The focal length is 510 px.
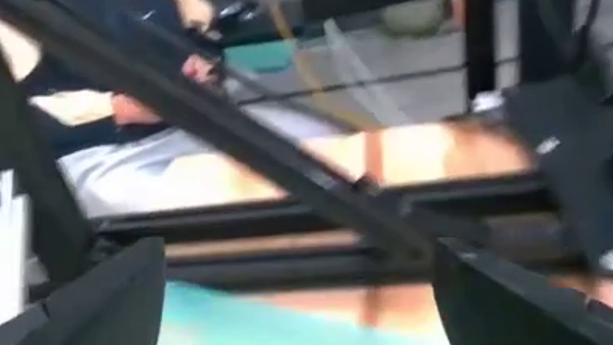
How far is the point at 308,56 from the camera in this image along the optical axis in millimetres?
3106

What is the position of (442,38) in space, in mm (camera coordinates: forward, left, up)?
(2856, -733, 737)

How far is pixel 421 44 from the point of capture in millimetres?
2867

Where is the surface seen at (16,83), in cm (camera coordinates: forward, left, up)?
(27.0, 16.3, 5.0)

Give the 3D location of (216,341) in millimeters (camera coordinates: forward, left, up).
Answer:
(285, 52, -96)

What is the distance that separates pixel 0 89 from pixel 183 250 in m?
0.160

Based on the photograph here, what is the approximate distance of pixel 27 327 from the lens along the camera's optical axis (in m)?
0.064

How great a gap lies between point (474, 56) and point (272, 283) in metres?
1.186

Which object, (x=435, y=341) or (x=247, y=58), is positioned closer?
(x=435, y=341)

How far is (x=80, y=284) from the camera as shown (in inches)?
3.10

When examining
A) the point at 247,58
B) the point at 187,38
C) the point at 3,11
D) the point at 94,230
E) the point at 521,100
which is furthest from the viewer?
the point at 247,58

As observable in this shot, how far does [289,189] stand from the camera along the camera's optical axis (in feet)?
0.892

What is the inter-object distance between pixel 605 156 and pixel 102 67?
11.52 inches

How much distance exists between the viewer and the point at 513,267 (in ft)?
0.303

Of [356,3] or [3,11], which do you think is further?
[356,3]

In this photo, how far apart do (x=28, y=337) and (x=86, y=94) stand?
1.016 m

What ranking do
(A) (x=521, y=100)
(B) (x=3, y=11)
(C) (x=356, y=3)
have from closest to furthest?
(B) (x=3, y=11) → (A) (x=521, y=100) → (C) (x=356, y=3)

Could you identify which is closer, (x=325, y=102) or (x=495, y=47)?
(x=495, y=47)

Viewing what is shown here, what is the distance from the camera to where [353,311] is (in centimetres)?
28.6

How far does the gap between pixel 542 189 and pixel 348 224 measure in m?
0.128

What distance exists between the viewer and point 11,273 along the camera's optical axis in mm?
279

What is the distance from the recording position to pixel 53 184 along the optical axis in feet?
0.981
